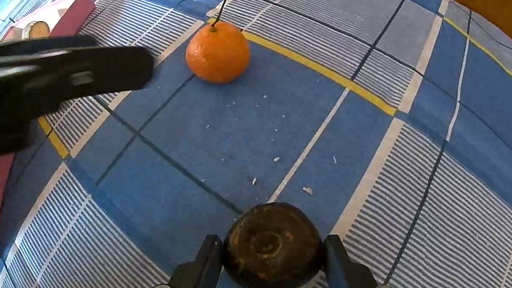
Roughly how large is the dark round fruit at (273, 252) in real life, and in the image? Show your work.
Actual size: about 4.1 cm
Edges: (243, 213), (299, 286)
Size in pixels = sqrt((299 - 243)^2 + (286 - 213)^2) = 92 px
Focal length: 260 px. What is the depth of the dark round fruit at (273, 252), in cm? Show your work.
Distance = focal length * actual size / size in pixels = 260 * 4.1 / 92 = 11.6 cm
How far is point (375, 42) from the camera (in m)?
0.182
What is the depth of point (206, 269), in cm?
9.2
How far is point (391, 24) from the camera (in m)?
0.191
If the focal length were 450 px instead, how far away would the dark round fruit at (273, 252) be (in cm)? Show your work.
Distance = focal length * actual size / size in pixels = 450 * 4.1 / 92 = 20.1 cm
